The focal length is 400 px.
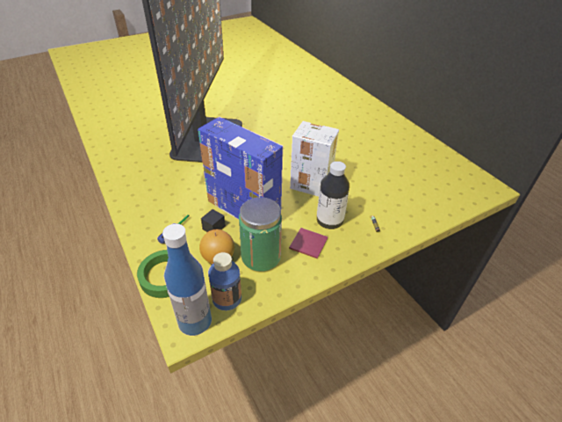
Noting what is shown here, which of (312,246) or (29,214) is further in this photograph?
(29,214)

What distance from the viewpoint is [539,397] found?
1.27 meters

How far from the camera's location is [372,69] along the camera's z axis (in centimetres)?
130.4

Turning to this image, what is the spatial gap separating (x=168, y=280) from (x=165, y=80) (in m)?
0.39

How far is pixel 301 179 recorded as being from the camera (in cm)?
95.4

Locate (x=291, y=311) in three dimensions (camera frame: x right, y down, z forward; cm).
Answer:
(1.9, 19.1, 75.6)

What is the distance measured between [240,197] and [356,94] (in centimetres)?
71.0

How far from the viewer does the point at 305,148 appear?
0.89 meters

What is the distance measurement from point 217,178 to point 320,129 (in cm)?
25.7

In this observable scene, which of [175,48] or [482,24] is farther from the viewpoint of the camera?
[482,24]

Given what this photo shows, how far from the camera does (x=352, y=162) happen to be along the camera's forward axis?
1.07 m

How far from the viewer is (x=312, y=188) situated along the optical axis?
0.96 metres

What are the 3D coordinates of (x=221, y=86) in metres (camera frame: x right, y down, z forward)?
(-0.204, -0.428, 1.372)

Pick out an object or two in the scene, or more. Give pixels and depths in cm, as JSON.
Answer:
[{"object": "jar", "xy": [260, 234], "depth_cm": 71.8}, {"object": "bottle", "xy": [225, 282], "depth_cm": 67.8}, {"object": "box", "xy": [312, 156], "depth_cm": 89.9}]

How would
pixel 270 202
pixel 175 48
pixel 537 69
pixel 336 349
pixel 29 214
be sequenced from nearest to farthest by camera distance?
pixel 270 202 → pixel 175 48 → pixel 537 69 → pixel 336 349 → pixel 29 214

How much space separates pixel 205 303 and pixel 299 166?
1.347 feet

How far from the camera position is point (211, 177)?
2.880ft

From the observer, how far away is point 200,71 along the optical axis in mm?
987
